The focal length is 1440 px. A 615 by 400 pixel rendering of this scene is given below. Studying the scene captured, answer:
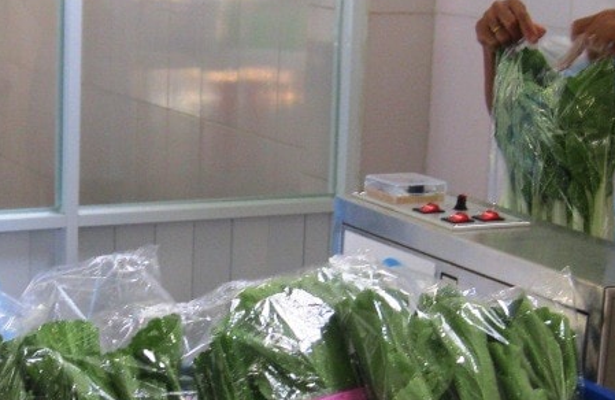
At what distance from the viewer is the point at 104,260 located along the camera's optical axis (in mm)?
1575

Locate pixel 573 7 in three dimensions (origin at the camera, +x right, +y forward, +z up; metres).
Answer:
(0.68, 3.73, 0.50)

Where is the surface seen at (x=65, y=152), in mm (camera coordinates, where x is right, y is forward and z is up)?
(-650, 3828, 126)

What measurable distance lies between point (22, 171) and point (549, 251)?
220 cm

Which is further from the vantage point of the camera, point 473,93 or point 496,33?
point 473,93

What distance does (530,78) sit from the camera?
2.44m

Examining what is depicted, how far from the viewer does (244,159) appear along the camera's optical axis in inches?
164

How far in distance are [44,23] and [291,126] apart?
0.83 metres

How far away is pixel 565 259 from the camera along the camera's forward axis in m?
1.85

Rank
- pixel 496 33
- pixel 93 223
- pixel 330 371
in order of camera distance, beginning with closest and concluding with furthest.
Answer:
pixel 330 371 → pixel 496 33 → pixel 93 223

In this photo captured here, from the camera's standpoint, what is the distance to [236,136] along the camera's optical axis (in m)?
4.15

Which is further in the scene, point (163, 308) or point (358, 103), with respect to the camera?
point (358, 103)

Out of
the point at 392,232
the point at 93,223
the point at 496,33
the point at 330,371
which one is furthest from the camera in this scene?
the point at 93,223

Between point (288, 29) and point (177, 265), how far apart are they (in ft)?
2.47

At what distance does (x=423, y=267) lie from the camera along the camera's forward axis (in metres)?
1.99

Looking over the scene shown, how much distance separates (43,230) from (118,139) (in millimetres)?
334

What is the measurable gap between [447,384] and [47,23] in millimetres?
2591

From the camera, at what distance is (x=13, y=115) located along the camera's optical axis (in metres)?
3.77

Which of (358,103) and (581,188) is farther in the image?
(358,103)

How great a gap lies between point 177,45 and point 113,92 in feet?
0.80

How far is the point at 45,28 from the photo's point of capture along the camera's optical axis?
12.4 feet

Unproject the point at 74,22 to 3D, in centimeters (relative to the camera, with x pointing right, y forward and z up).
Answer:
(-62, 377, 47)

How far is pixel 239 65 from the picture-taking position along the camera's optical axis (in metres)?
4.13
